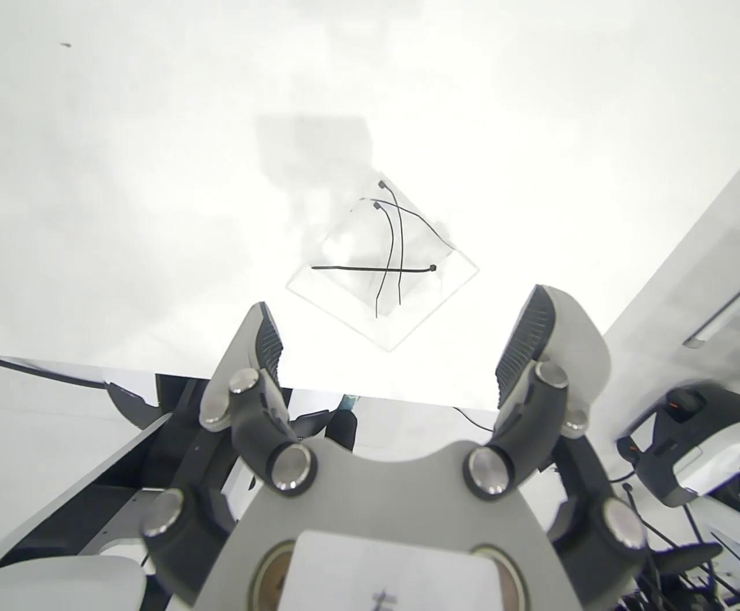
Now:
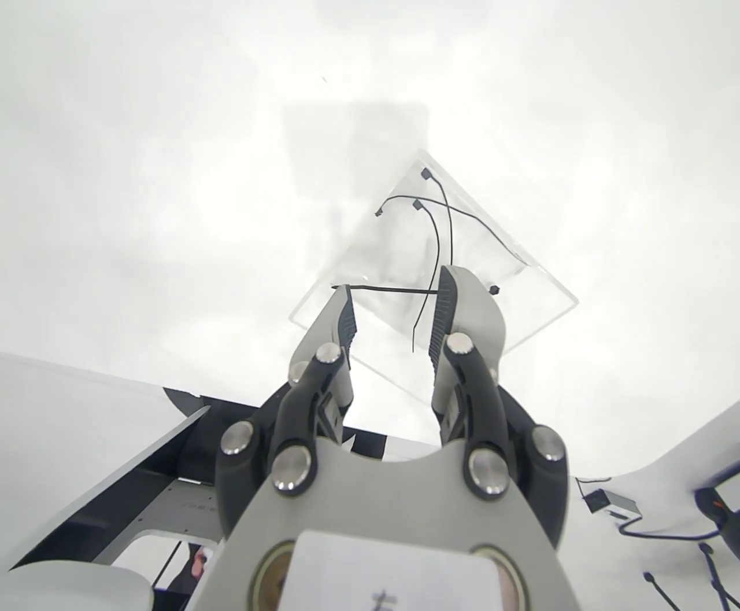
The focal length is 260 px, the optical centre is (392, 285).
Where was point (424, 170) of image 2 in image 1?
[380, 182]
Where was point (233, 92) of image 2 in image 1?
[237, 122]
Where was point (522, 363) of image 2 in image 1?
[458, 321]
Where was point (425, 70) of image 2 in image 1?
[377, 116]
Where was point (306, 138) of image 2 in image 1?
[293, 157]
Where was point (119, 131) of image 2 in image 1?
[134, 146]
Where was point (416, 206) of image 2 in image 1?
[376, 206]
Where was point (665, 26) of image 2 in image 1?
[518, 97]
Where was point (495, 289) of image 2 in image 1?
[433, 267]
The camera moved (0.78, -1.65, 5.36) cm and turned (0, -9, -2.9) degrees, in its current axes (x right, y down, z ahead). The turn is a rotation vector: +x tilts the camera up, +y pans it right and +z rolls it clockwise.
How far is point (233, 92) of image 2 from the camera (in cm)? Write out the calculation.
In image 1: (237, 122)
Lens distortion: small
With the camera's turn undone = (237, 122) rotated by (0, 9, 2.9) degrees = (296, 128)
Shift in x = 296 − 233 = 63 px
Pixels from centre = 296 − 392 = -96 px
Depth = (focal length × move right − pixels from centre × move ahead) / shift = (260 × 0.78 − (-96) × 5.36) / 63 = (202.8 − (-514.56)) / 63 = 717.36 / 63 = 11.4 cm
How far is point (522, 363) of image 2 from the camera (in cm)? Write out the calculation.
In image 1: (458, 321)
Lens distortion: small
With the camera's turn undone = (458, 321) rotated by (0, 9, 2.9) degrees = (502, 327)
Shift in y = 327 − 363 = -36 px
Pixels from centre = 327 − 285 = 42 px
Depth = (focal length × move down − pixels from centre × move ahead) / shift = (260 × (-1.65) − 42 × 5.36) / (-36) = (-429 − 225.12) / (-36) = -654.12 / (-36) = 18.2 cm
